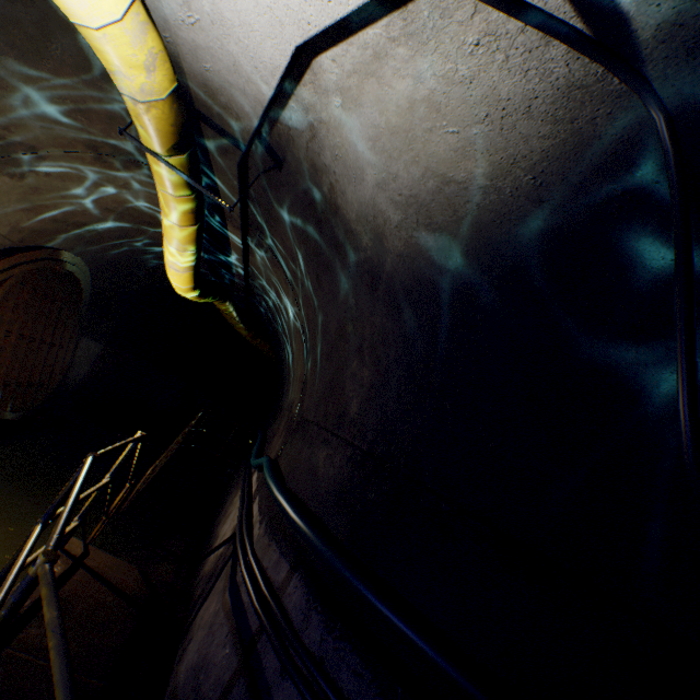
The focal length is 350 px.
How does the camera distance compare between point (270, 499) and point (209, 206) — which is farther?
point (209, 206)

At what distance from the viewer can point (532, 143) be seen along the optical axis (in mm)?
1443

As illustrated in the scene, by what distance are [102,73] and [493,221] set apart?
134 inches

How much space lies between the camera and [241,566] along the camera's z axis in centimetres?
266

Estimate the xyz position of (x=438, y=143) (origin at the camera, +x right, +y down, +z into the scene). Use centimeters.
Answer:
(43, -101, 171)

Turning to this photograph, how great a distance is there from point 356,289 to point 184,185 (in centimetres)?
199

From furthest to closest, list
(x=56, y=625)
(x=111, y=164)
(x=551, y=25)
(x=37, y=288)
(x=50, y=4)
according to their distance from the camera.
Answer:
(x=37, y=288) > (x=111, y=164) > (x=50, y=4) > (x=56, y=625) > (x=551, y=25)

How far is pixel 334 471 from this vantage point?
2527 millimetres

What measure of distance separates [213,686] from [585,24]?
3.84 meters

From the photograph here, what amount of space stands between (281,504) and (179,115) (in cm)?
300

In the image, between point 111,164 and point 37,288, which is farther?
point 37,288

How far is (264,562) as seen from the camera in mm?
2598

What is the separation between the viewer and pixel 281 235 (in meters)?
3.65

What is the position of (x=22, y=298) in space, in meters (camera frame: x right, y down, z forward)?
(-4.91, -0.78, 5.24)

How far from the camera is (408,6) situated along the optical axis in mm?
1448

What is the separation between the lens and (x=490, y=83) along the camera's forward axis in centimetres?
144

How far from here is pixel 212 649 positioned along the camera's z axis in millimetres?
2479

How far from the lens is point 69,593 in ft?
9.71

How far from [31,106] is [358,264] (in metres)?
3.44

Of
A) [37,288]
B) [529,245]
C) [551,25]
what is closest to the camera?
[551,25]

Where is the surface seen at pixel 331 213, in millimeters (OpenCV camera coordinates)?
(-134, -1009, 2594)

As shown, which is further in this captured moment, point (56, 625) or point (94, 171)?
point (94, 171)

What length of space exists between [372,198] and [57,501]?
293cm
